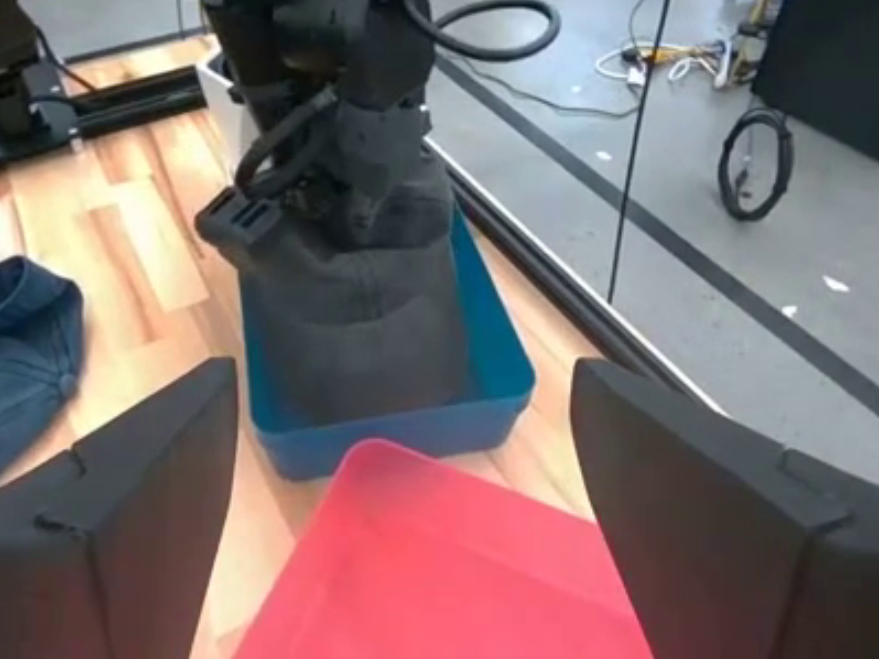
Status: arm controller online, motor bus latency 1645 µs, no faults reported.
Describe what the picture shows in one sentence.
A gripper's dark jaws frame a pinkish-red bin on a wood-patterned table, while another robot arm reaches to a dark grey cap in a blue bin and a navy cap lies to the left.
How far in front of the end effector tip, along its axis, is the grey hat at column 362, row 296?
35 cm
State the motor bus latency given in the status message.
The motor bus latency is 1645 µs.
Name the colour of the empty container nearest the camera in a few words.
Bright pinkish red
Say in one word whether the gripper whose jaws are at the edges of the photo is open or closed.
Open
